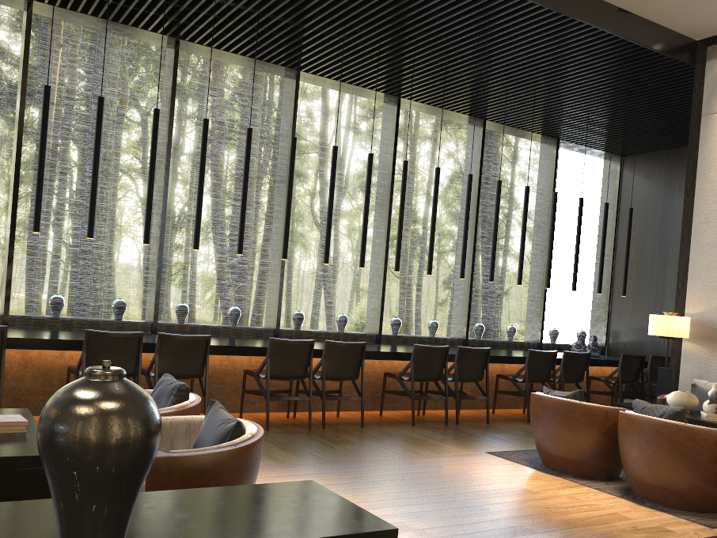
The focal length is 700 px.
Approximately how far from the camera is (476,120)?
10223 millimetres

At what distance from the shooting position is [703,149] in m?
7.29

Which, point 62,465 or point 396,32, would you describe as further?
point 396,32

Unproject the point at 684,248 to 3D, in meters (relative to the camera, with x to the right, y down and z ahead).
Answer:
(3.36, -0.21, 7.33)

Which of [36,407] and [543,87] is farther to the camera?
[543,87]

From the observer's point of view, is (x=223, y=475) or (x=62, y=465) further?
(x=223, y=475)

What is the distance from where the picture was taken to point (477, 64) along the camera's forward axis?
7.92m

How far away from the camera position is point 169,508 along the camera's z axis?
7.10 ft

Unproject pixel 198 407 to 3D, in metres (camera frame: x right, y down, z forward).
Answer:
(-0.88, 0.76, 3.80)

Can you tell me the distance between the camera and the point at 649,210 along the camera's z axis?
11.2m

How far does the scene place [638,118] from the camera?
960cm

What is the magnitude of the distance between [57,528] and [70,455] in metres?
0.40

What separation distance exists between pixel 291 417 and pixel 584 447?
2902 millimetres

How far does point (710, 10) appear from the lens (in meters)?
6.75

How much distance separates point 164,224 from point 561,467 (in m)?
4.83

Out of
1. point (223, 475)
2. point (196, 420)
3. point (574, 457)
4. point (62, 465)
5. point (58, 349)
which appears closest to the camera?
point (62, 465)

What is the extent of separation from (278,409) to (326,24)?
395 cm

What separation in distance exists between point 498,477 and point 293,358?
2.18 metres

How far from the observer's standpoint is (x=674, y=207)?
10866mm

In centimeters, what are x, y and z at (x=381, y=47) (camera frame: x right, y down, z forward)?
(24, -237, 766)

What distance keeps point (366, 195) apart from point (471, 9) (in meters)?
2.17

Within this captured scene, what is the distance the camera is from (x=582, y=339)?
30.3 ft

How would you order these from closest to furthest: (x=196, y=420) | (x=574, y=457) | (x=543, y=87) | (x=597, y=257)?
1. (x=196, y=420)
2. (x=574, y=457)
3. (x=543, y=87)
4. (x=597, y=257)
